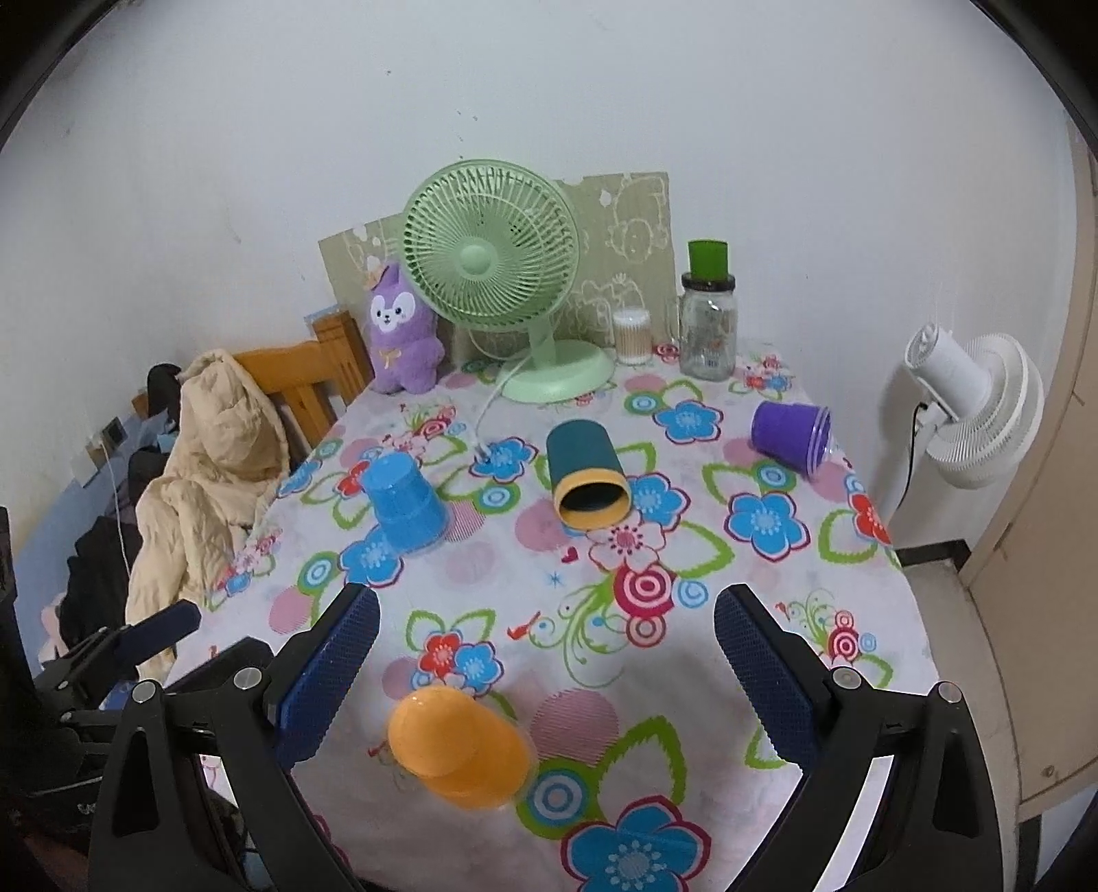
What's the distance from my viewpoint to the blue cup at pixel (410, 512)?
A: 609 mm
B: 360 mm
B
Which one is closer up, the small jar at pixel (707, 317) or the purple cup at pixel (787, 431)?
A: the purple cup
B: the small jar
A
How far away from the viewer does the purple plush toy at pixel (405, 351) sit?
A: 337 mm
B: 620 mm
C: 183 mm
B
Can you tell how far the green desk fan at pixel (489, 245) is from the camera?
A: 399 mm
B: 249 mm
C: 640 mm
A
